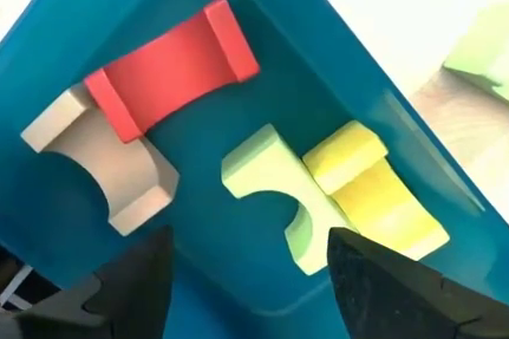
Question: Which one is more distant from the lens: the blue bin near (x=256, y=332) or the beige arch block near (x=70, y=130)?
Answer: The more distant is the blue bin.

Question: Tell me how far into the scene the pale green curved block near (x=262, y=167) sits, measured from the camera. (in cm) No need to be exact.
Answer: 15 cm, roughly.

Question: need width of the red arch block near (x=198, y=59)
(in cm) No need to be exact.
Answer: Looks like 3 cm.

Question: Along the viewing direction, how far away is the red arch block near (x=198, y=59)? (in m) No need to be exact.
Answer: Its depth is about 0.15 m.

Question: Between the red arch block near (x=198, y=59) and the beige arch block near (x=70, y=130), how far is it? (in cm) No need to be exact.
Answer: It comes to 6 cm.

